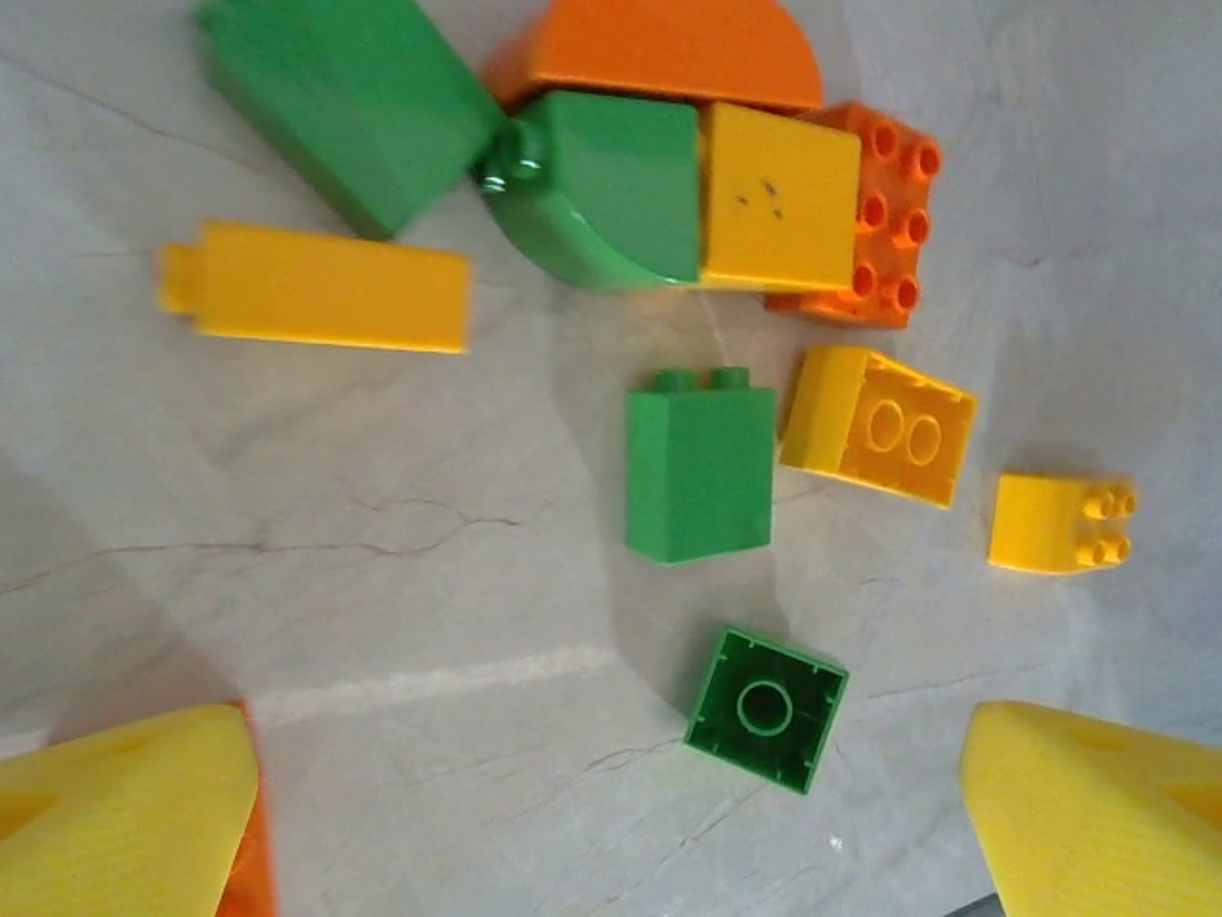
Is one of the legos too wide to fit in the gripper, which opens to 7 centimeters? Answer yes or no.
No.
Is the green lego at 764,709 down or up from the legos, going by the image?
down
